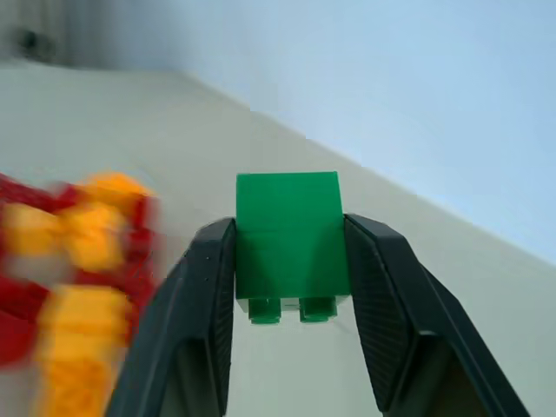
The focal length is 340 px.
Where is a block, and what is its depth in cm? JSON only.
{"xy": [31, 229], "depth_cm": 25.4}
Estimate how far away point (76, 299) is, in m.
0.212
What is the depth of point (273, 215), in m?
0.098
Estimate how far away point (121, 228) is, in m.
0.282
